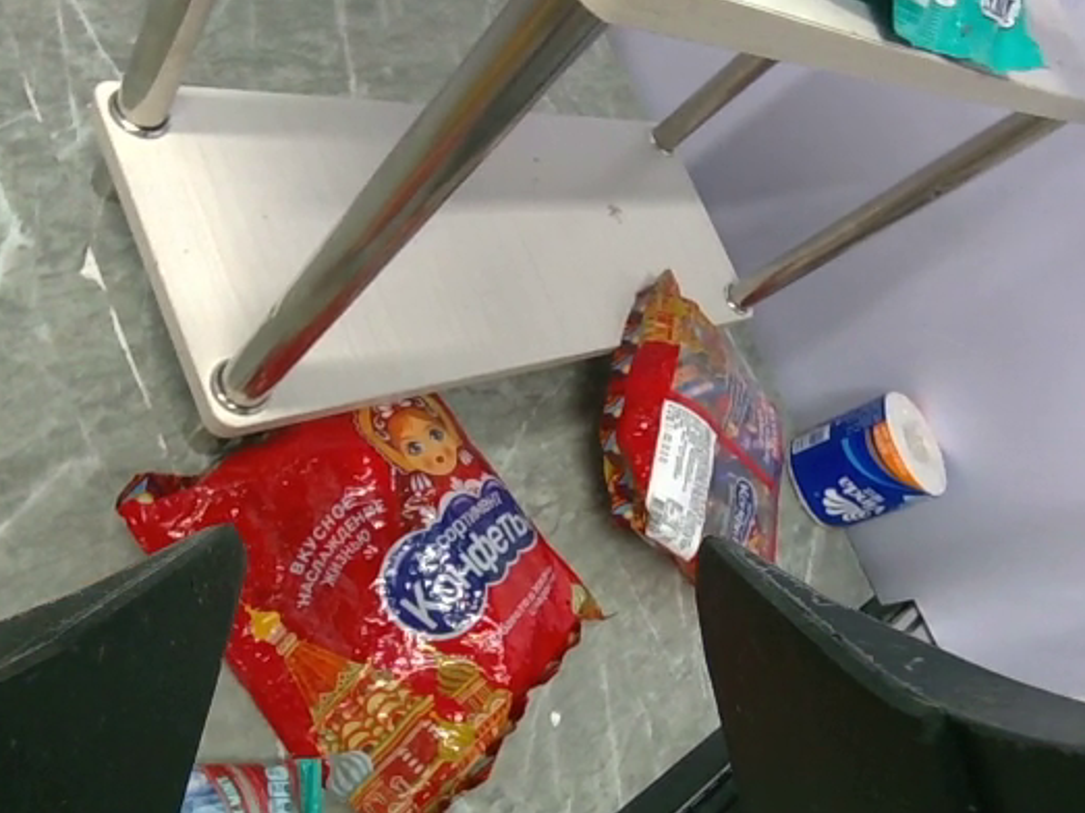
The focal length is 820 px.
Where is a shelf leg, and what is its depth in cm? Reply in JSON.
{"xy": [544, 27], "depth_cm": 21.0}
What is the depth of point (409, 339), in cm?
47.8
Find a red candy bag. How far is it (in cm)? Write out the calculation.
Position in the image: (409, 604)
Opposite edges: (261, 440), (497, 749)
Span in the image = √((497 - 261)² + (749 - 440)²) = 389 px
Real span ≈ 20.8 cm
Distance = focal length × real span / span in the image = 820 × 20.8 / 389 = 43.8 cm
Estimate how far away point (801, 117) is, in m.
0.786
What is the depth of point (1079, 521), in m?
0.700
